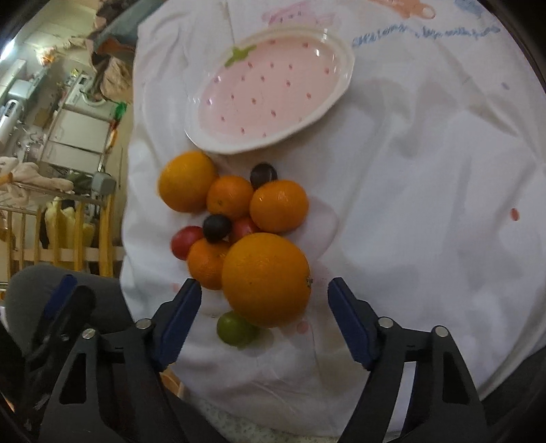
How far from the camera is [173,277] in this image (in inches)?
7.57

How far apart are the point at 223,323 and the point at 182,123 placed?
0.235 m

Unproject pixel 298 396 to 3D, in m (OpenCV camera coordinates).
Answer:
(0.026, 0.130, 0.121)

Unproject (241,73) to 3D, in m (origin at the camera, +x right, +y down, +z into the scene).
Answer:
(-0.030, -0.195, 0.214)

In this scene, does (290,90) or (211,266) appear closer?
(211,266)

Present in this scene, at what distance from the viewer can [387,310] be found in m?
0.103

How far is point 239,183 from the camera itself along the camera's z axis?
166 millimetres

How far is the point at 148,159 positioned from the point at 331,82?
0.785ft

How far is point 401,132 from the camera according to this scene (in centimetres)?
11.3

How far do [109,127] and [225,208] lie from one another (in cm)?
278.7

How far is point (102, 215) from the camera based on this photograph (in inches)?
46.14

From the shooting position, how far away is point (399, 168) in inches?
4.50

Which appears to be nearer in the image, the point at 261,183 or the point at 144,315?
the point at 261,183

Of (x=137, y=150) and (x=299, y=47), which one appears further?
(x=137, y=150)

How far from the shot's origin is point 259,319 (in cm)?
11.7

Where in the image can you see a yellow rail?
[68, 252]

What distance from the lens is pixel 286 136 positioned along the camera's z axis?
0.143 m

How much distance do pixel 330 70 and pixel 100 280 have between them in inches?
16.84
